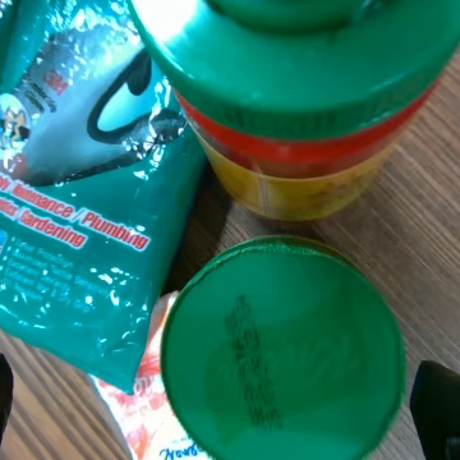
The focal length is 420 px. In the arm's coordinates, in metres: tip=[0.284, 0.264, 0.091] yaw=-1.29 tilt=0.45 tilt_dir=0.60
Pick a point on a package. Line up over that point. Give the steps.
Package: at (44, 238)
Going straight down, the gripper lands at: (222, 354)
Error right in the image: about -0.085 m
Error up in the image: about 0.031 m
Image right, in the arm's axes = (cos(yaw), sin(yaw)) = (cos(-1.29), sin(-1.29)) = (0.277, -0.961)
Image up, in the arm's axes = (-sin(yaw), cos(yaw)) = (0.961, 0.277)
Move = error right * image right + error up * image up = -0.085 * (0.277, -0.961) + 0.031 * (0.961, 0.277) = (0.006, 0.090) m
New position = tip + move = (0.284, 0.264) + (0.006, 0.090) = (0.290, 0.354) m
Distance to move = sqrt(0.006^2 + 0.090^2) = 0.090 m
Lined up already (within 0.02 m)? 0.090 >= 0.02, so no
